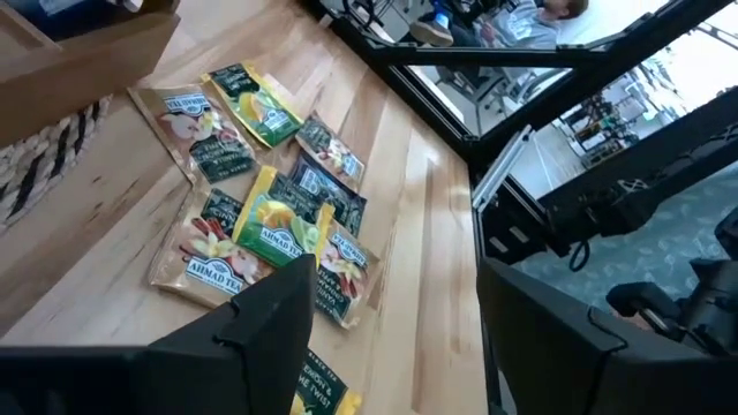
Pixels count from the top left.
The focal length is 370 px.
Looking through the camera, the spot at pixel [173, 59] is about 27.5 centimetres away.
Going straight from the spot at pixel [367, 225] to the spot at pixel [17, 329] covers 23.7 centimetres.
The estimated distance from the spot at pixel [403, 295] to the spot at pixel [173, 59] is 25.8 centimetres.
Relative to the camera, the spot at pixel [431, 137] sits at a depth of 56.3 centimetres.
